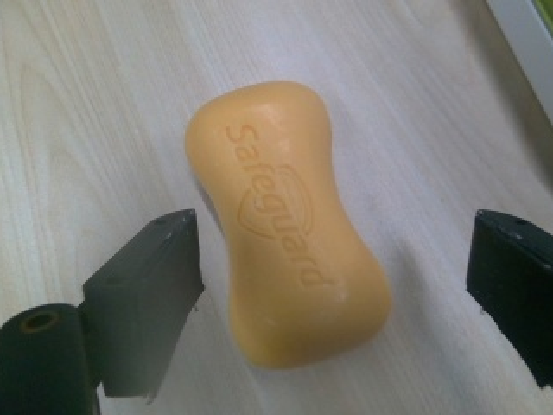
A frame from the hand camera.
### What distance is point 393,68 from the camera at? [centimetres] Number only.
15.1

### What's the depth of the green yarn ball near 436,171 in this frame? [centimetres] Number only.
Not found.

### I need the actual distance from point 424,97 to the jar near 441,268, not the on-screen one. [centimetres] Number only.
Not in this picture.

